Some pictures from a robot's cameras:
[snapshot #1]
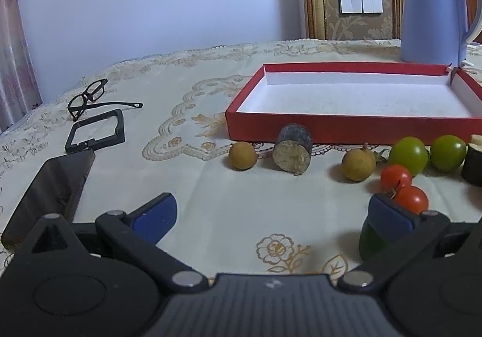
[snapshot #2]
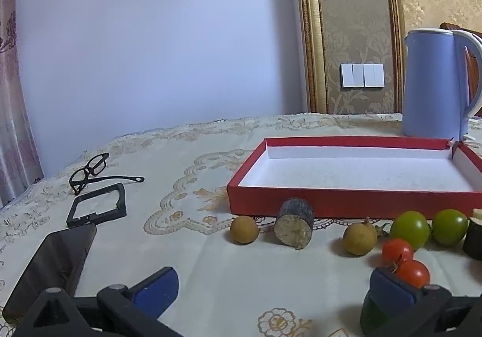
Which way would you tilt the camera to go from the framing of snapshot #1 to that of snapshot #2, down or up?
Up
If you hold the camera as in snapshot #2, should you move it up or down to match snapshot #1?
Down
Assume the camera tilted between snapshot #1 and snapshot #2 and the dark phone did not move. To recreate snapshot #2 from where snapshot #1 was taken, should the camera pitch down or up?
Up
